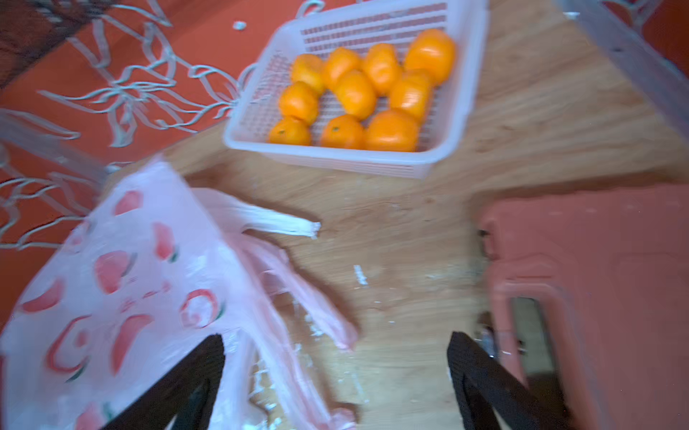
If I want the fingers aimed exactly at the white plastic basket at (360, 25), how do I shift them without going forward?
Lining up the fingers on the white plastic basket means moving them 33 mm right and 161 mm up.
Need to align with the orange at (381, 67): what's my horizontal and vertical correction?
To aim the arm at the orange at (381, 67), jog it 64 mm right and 105 mm up.
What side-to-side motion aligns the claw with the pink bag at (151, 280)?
The TCP must translate sideways to align with the pink bag, by 262 mm left.
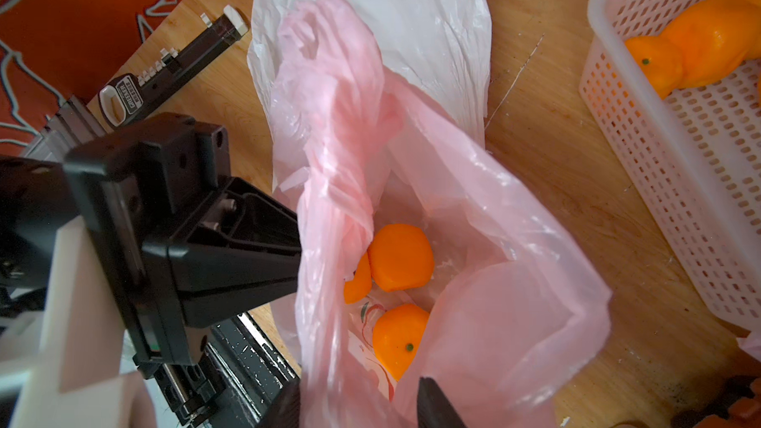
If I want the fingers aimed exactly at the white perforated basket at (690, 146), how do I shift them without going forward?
Lining up the fingers on the white perforated basket means moving them 258 mm right and 48 mm up.
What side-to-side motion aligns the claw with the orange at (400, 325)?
The TCP must translate sideways to align with the orange at (400, 325), by 41 mm right.
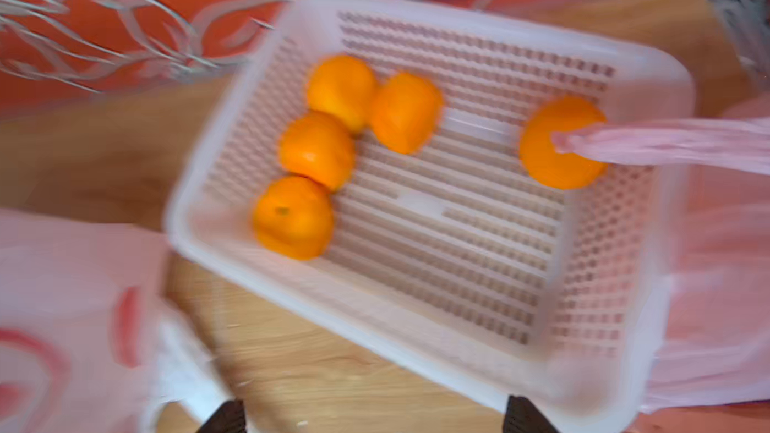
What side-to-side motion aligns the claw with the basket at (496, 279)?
The TCP must translate sideways to align with the basket, by 107 mm right.
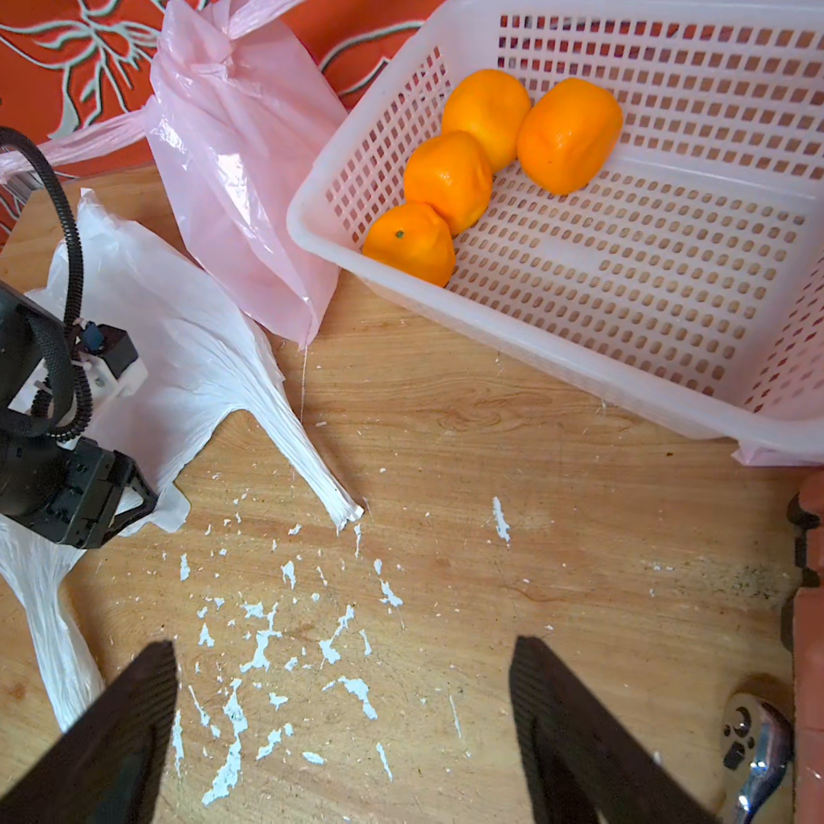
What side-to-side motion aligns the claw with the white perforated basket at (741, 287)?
The TCP must translate sideways to align with the white perforated basket, by 274 mm right.
